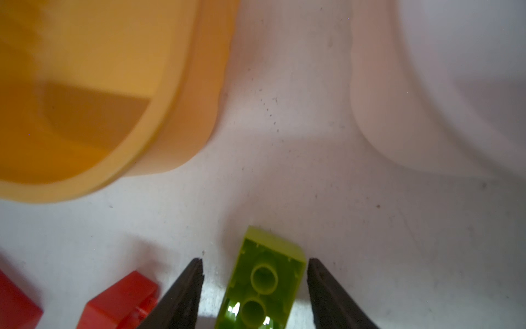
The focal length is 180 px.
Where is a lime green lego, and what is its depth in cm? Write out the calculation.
Position in the image: (260, 295)
Opposite edges: (231, 276), (294, 298)
Apparent size = √((294 − 231)² + (298 − 276)²) = 67 px
Actual size ≈ 3.2 cm
Distance from the camera = focal length × actual size / apparent size = 180 × 3.2 / 67 = 8.6 cm
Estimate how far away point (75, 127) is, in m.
0.13
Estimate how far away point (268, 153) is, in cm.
11.4
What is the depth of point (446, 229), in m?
0.10
